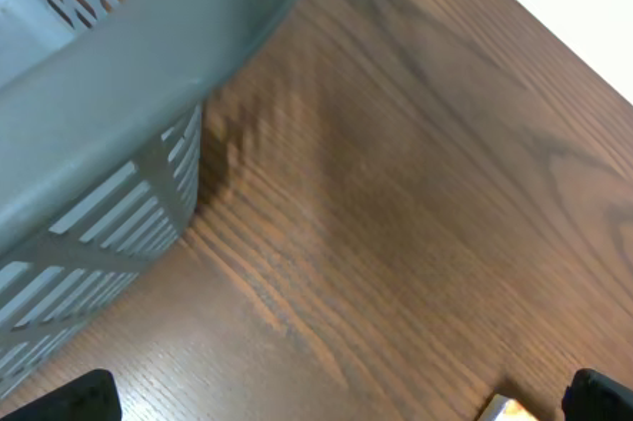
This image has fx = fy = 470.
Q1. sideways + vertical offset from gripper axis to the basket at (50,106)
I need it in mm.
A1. left: 49 millimeters, up: 57 millimeters

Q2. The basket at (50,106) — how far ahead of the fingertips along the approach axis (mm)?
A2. 10 millimeters

